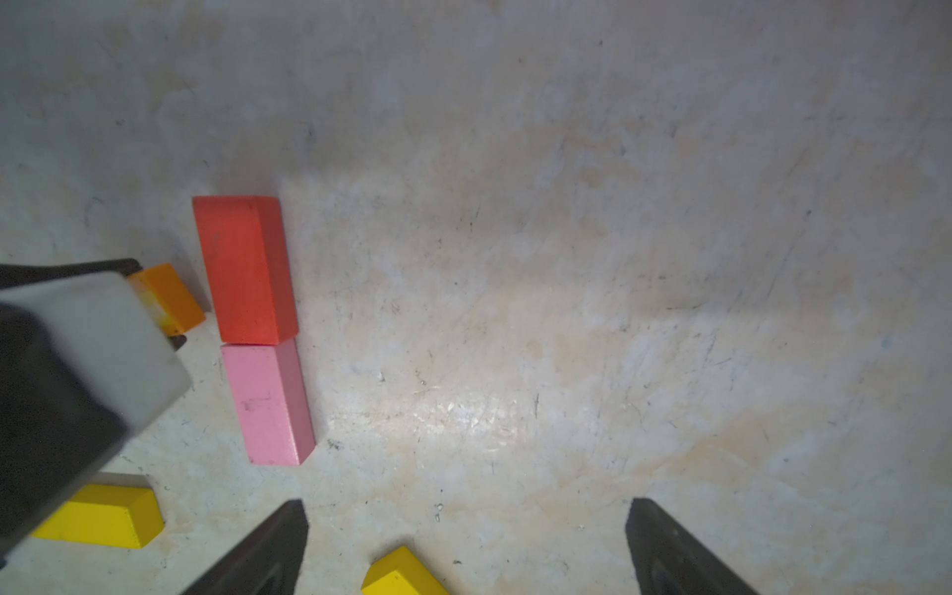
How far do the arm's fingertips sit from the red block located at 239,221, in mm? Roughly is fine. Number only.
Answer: 132
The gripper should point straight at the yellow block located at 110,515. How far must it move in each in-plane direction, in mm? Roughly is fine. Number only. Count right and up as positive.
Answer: (-207, -94)
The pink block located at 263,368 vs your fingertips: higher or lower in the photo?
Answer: higher
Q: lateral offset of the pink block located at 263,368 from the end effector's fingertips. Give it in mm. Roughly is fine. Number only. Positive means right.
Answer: -96
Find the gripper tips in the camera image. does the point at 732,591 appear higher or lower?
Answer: lower
